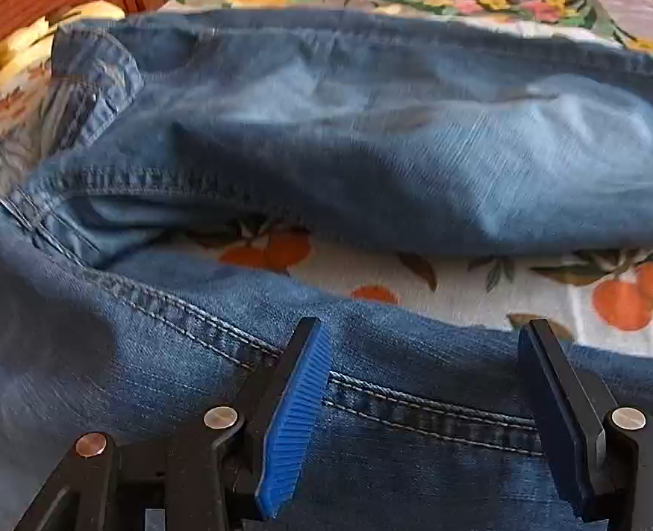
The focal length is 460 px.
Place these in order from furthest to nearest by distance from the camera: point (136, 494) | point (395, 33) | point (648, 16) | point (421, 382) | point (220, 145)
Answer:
point (648, 16), point (395, 33), point (220, 145), point (421, 382), point (136, 494)

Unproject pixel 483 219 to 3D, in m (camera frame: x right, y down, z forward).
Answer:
(0.059, -0.017, 0.169)

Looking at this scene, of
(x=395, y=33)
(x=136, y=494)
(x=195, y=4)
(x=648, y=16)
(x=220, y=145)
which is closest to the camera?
(x=136, y=494)

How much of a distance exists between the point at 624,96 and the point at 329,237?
0.18 m

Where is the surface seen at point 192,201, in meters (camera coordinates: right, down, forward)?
(-0.063, -0.028, 0.211)

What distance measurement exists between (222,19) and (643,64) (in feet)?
1.08

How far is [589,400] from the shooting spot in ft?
0.27

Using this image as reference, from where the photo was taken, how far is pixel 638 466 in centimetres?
6.0

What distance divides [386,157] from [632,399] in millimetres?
126

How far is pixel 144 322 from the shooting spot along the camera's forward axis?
0.17 m

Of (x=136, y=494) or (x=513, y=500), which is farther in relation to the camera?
(x=513, y=500)

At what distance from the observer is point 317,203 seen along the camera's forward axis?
19.6 centimetres

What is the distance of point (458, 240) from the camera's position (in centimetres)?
17.7

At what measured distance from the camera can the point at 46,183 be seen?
0.23 m

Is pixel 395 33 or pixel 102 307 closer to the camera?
pixel 102 307

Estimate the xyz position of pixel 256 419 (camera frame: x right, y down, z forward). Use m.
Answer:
(-0.014, 0.029, 0.087)

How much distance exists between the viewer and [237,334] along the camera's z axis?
0.518 feet

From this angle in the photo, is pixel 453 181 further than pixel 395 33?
No

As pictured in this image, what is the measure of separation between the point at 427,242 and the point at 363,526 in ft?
0.36

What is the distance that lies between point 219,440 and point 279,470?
0.01 meters

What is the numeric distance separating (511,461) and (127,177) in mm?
198

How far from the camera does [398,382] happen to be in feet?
0.47

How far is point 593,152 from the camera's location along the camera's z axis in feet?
0.58
